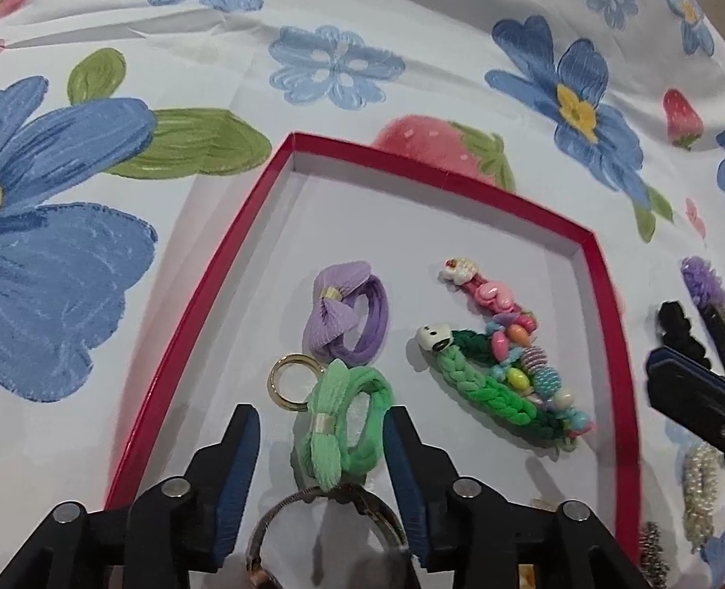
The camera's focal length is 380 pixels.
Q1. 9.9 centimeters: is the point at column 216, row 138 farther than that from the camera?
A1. Yes.

